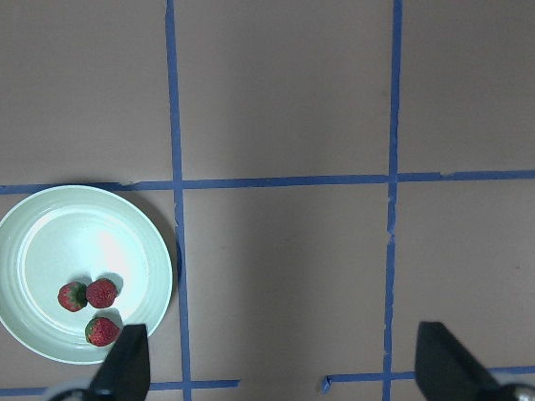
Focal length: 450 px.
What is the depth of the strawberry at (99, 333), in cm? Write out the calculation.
Real size ≈ 2.9 cm
Edge pixels: (93, 344), (109, 320)
Size in pixels = √((109 - 93)² + (344 - 320)²) = 29 px
Distance from the camera = focal length · real size / size in pixels = 450 · 2.9 / 29 = 45.0 cm
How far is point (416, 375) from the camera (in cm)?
14.8
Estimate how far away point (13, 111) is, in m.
0.464
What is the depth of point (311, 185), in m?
0.488
